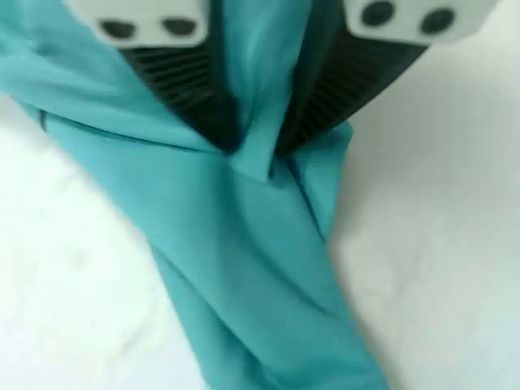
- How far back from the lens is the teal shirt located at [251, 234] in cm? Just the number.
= 12.1
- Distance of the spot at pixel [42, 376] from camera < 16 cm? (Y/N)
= Y
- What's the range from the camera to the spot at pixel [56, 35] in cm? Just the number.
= 13.2
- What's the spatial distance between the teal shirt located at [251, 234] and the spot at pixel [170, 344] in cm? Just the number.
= 4.2
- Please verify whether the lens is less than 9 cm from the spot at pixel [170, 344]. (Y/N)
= N
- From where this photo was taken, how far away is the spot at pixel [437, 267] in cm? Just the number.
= 12.3
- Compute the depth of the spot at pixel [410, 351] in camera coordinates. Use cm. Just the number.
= 11.7
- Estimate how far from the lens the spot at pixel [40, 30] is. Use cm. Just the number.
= 13.2
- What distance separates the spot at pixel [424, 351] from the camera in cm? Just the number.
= 11.7
